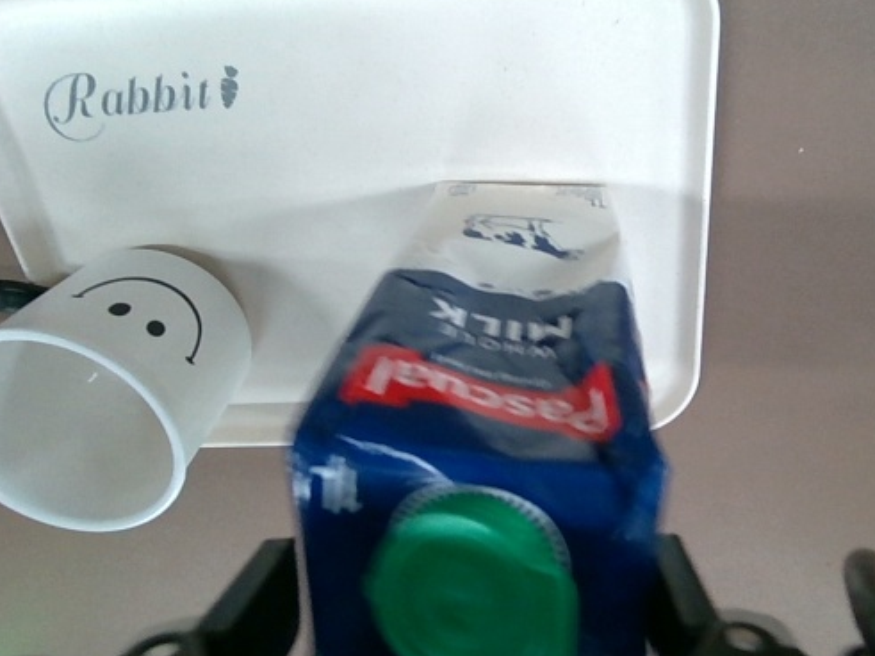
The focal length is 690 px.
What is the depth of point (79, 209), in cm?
30.4
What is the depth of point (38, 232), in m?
0.309
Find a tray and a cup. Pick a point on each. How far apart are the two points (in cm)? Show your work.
Tray: pixel (253, 118), depth ≈ 28.4 cm
Cup: pixel (82, 403), depth ≈ 29.7 cm
Difference across the image ≈ 14.4 cm
Depth difference = 29.7 − 28.4 = 1.3 cm
Straight-line distance = √(difference across the image² + depth difference²) = √(14.4² + 1.3²) = 14.5 cm
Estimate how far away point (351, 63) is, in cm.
27.3
